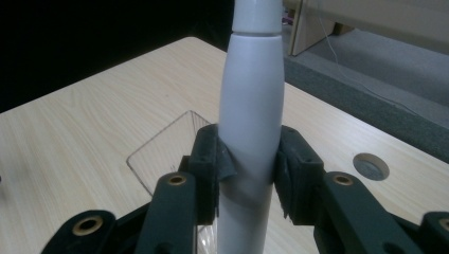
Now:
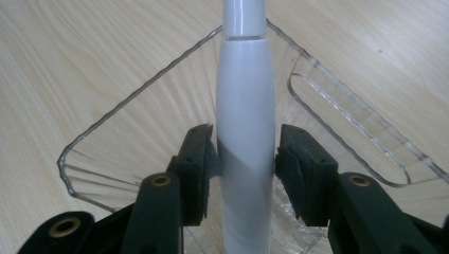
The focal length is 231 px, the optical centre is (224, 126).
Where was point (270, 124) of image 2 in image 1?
moved
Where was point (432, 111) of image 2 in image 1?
hidden
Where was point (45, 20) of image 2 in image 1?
[94, 119]
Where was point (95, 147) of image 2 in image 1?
[119, 183]
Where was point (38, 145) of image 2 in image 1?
[85, 184]
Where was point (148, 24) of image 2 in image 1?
[153, 119]
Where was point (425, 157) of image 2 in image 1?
hidden
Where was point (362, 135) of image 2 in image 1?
hidden
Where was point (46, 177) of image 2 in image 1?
[88, 201]
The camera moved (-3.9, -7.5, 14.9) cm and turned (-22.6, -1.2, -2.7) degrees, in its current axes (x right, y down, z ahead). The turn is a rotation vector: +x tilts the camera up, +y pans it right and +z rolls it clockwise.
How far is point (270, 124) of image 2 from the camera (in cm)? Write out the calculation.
Match in image 1: it moved, so can't triangulate
Depth by eye ≈ 8.3 cm
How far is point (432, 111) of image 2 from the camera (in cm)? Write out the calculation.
Match in image 1: hidden, so can't triangulate
Depth by eye ≈ 19.3 cm
